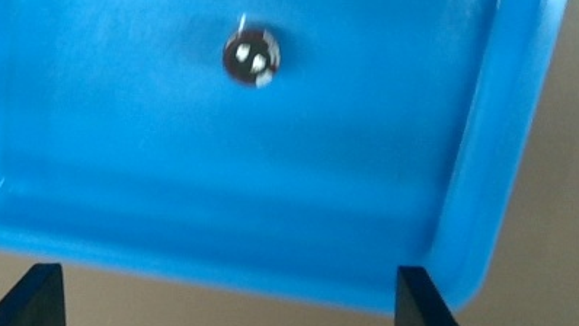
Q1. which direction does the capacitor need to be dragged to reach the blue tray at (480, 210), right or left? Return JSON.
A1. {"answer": "right"}

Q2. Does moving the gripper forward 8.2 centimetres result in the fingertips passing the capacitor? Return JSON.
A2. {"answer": false}

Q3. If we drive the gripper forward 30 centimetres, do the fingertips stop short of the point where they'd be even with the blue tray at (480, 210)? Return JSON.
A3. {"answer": false}

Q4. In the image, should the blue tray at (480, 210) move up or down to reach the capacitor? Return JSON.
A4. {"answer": "up"}

